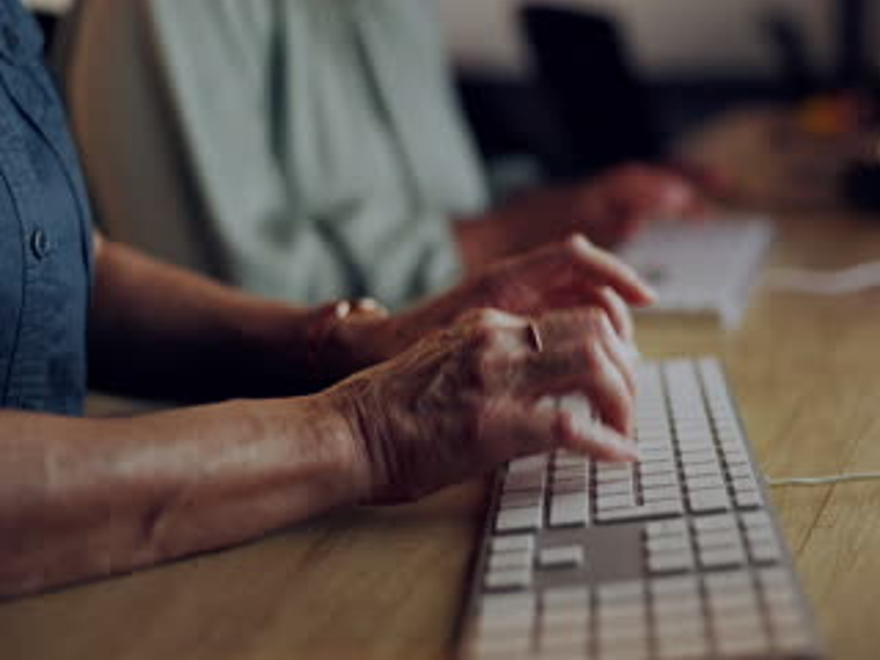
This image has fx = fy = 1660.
distance from the white computer keyboard near (x=702, y=265) to the white cable on desk near (x=856, y=276) is roughly 14 cm
